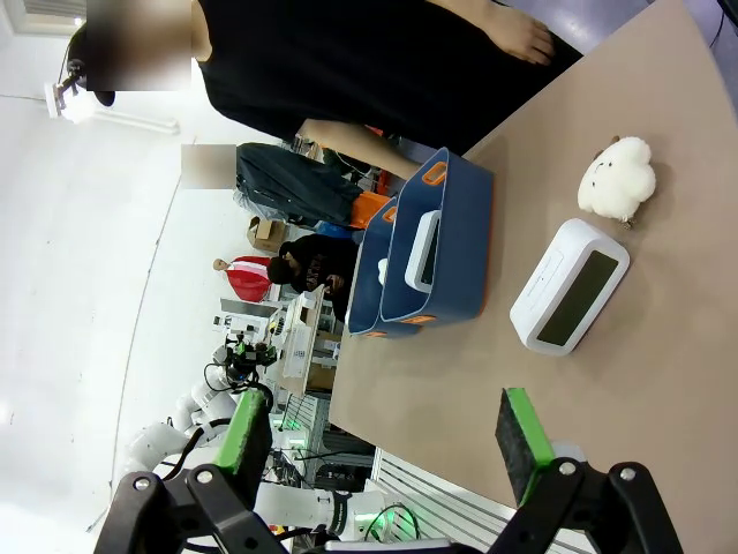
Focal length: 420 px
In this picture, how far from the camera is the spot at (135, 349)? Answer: 4.24m.
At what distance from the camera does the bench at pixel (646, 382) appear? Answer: 0.31m.
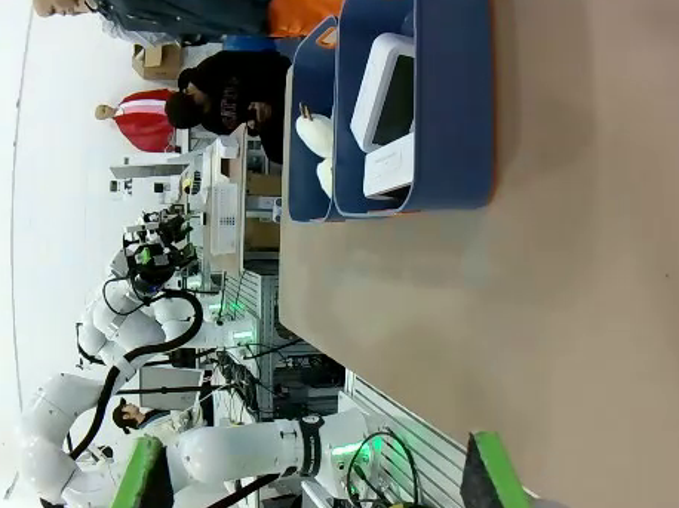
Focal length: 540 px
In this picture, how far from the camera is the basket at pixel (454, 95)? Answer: 0.47m.
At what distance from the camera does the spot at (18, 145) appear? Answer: 4.09m.
